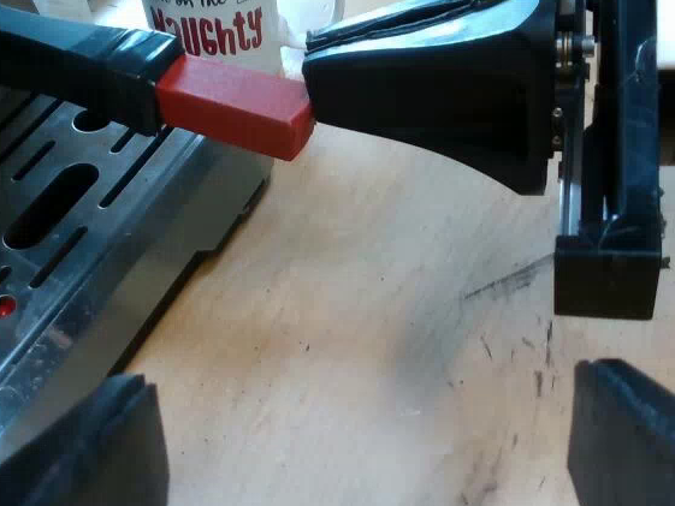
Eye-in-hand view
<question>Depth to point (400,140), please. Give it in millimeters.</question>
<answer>211 mm.</answer>
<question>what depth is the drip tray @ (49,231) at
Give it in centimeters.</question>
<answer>32.2 cm.</answer>
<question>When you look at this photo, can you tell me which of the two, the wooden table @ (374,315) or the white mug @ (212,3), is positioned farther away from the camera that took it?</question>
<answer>The white mug.</answer>
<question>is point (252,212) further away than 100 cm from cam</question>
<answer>No.</answer>
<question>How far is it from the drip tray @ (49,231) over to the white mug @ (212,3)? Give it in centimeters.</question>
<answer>17.2 cm.</answer>
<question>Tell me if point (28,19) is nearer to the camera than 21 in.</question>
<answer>Yes.</answer>
